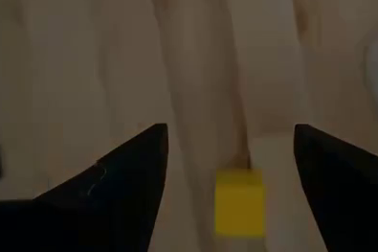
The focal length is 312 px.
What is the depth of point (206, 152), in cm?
21.1
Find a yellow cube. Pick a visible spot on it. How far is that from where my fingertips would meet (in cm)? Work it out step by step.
Where the fingertips would meet: pixel (233, 134), depth: about 10.9 cm
Yellow cube: pixel (238, 202), depth: about 18.6 cm
Ahead = object depth - fingertip depth = 18.6 - 10.9 = 7.7 cm
Right of the fingertips: about 1.0 cm
Down from the fingertips: about 5.4 cm
Distance = sqrt(ahead^2 + right^2 + down^2) = sqrt(7.7^2 + 1.0^2 + 5.4^2) = 9.5 cm
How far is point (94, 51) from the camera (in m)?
0.22
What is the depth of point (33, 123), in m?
0.22
